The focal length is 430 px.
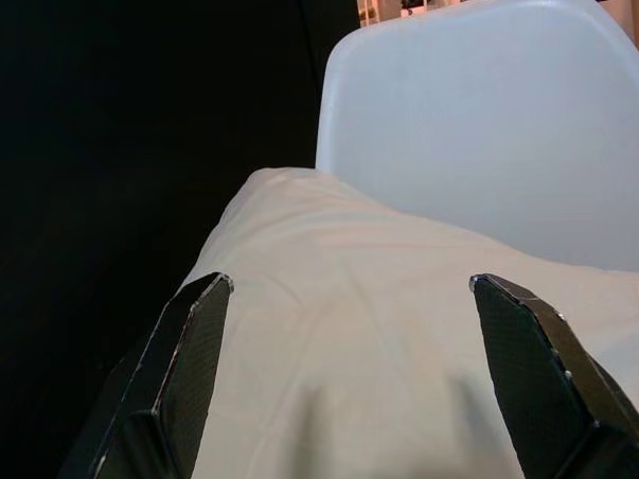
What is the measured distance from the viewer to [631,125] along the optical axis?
14.52 inches

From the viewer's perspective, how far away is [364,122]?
1.234 feet

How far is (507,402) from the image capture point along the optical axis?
0.310ft

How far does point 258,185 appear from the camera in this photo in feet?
1.24

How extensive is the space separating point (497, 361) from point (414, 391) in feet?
0.39

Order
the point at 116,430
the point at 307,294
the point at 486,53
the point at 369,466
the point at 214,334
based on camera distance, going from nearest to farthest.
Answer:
the point at 116,430
the point at 214,334
the point at 369,466
the point at 307,294
the point at 486,53

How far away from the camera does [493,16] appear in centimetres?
37.4

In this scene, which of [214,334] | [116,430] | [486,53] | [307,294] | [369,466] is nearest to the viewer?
[116,430]

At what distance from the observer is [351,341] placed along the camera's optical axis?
0.23m

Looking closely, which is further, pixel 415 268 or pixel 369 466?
pixel 415 268

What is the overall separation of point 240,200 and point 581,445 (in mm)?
333

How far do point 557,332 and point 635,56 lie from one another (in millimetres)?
411

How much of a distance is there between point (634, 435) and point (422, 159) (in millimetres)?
331

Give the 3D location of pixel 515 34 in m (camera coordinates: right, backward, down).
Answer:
(0.172, -0.373, -0.180)

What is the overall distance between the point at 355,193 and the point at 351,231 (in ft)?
0.20

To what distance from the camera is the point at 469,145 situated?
38.1cm

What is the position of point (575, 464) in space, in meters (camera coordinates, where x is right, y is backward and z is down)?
(0.042, -0.071, 0.037)

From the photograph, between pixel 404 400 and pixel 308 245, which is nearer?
pixel 404 400

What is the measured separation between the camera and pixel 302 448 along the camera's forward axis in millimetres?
196

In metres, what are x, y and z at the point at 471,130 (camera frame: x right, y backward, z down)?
(0.134, -0.380, -0.096)

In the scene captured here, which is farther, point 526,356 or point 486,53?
point 486,53

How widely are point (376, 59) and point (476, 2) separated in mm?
110

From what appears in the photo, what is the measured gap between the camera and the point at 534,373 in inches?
3.20
